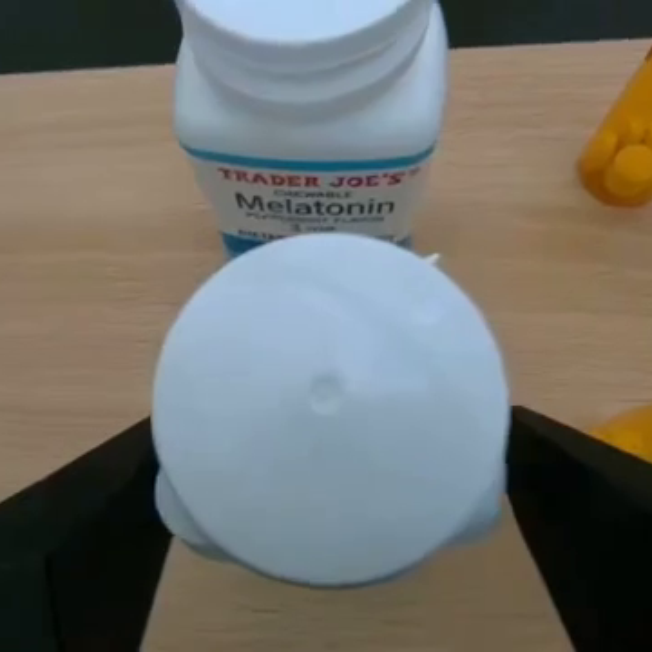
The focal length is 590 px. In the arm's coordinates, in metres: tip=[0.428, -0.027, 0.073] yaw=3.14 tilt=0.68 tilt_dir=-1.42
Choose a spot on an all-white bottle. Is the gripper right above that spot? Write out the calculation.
All-white bottle: pixel (325, 408)
Going straight down, the gripper lands at: (341, 428)
Gap right in the picture: about 0.000 m
Gap up in the picture: about -0.005 m (measured parallel to the ground, though from here the point appears above the landing spot)
Picture right, in the arm's axes = (cos(yaw), sin(yaw)) = (cos(3.14), sin(3.14)) = (-1.000, 0.002)
Picture up, in the arm's axes = (-sin(yaw), cos(yaw)) = (-0.002, -1.000)
Move = gap right * picture right + gap up * picture up = 0.000 * (-1.000, 0.002) + (-0.005) * (-0.002, -1.000) = (0.000, 0.005) m
New position = tip + move = (0.428, -0.027) + (0.000, 0.005) = (0.428, -0.022) m
Length of the move = sqrt(0.000^2 + 0.005^2) = 0.005 m
Lined up (within 0.02 m)? 0.005 < 0.02, so yes
